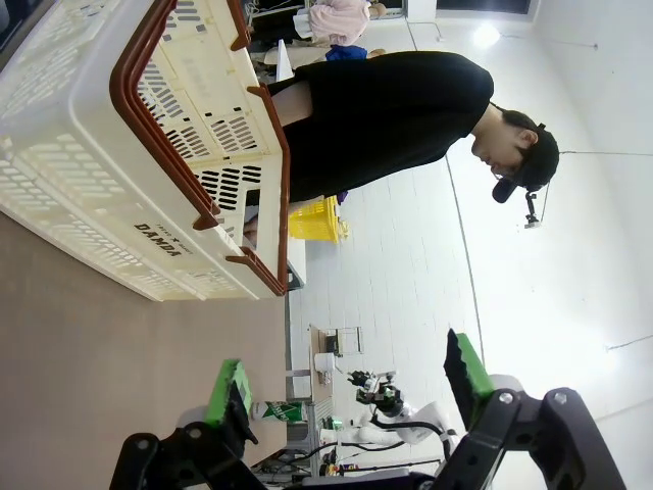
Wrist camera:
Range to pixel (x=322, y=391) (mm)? 2614 millimeters.
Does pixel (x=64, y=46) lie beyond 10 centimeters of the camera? Yes.
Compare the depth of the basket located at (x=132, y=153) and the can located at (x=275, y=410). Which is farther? The can.
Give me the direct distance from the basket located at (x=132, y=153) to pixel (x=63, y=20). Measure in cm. 19.2 centimeters.
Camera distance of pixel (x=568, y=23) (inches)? 153.9 inches.
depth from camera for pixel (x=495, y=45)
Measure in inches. 184.2 inches.
